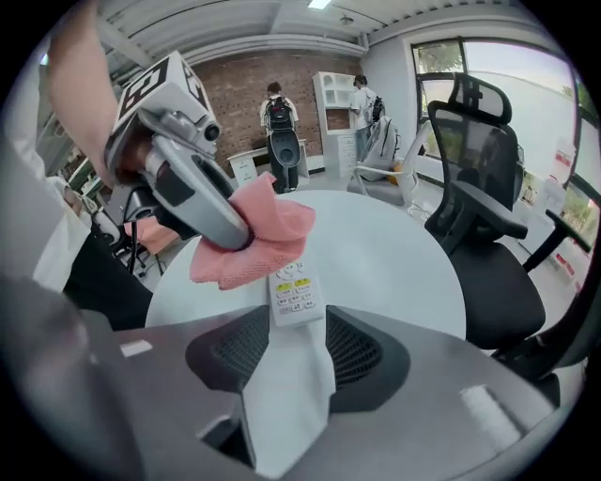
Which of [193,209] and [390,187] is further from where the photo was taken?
[390,187]

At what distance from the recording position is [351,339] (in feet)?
0.24

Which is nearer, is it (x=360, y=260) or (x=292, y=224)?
(x=292, y=224)

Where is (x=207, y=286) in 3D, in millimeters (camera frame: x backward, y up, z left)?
(-191, -75, 141)

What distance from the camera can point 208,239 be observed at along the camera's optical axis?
3.52 inches

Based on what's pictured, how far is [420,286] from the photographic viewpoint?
131 mm

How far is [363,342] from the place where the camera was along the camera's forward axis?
0.06 metres

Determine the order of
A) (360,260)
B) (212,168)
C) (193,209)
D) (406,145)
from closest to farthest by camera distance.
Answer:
(193,209) < (212,168) < (360,260) < (406,145)

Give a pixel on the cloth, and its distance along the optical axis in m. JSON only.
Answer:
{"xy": [258, 240], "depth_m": 0.100}

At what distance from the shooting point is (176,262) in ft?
0.80

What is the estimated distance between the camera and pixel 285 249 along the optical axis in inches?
3.85

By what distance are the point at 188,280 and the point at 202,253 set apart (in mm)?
172

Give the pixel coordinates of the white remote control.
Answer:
[296, 299]

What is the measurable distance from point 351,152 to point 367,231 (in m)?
2.68

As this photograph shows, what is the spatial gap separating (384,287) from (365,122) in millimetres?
2650

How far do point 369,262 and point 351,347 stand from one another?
124mm

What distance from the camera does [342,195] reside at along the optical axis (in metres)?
0.32

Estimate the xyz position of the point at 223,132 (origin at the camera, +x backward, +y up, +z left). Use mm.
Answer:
(-1857, 1717, 1242)

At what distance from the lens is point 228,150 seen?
204.3 centimetres
